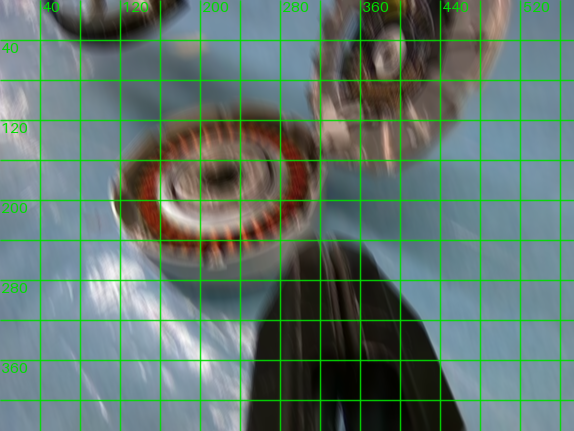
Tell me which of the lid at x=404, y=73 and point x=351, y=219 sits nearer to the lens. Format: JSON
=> {"result": "lid at x=404, y=73"}
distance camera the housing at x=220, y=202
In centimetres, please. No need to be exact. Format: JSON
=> {"result_cm": 16}
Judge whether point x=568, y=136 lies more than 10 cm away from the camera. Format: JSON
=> {"result": true}
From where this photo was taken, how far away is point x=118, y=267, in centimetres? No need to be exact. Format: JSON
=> {"result_cm": 17}
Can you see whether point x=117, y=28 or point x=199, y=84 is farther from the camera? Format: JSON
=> {"result": "point x=199, y=84"}
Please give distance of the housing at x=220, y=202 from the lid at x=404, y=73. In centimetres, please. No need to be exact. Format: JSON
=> {"result_cm": 9}
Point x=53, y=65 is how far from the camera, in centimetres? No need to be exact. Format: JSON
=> {"result_cm": 30}
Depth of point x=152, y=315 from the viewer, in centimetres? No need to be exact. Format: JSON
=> {"result_cm": 15}
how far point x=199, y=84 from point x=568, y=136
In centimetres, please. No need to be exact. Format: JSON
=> {"result_cm": 24}
